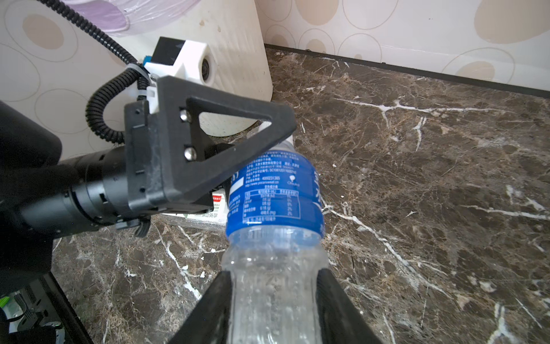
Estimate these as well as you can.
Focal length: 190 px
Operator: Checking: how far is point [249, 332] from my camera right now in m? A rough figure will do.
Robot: ~0.07 meters
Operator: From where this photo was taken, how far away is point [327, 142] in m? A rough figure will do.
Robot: ~0.38 meters
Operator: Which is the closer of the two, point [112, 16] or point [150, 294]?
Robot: point [112, 16]
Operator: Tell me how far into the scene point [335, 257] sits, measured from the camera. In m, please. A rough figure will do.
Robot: ~0.30 meters
